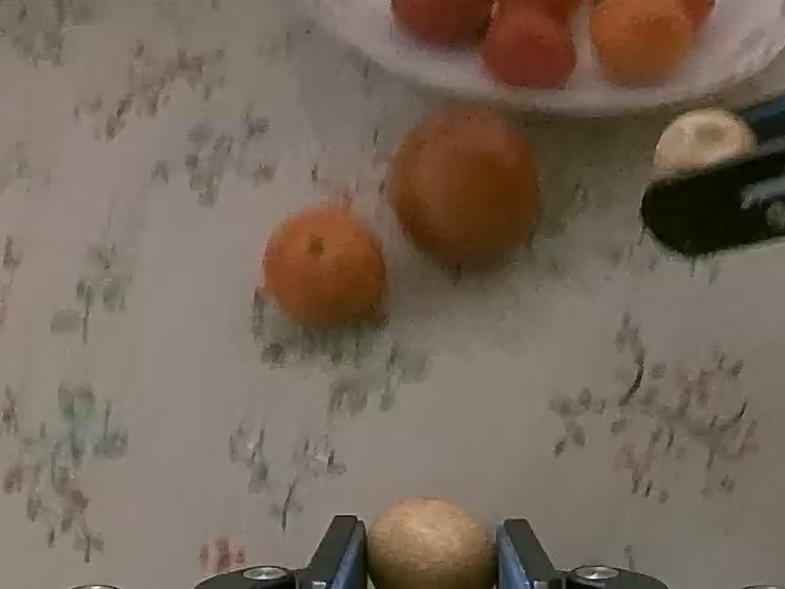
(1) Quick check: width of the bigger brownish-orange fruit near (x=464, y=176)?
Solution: 40 millimetres
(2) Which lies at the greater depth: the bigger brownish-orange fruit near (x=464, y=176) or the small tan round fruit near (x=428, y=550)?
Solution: the bigger brownish-orange fruit
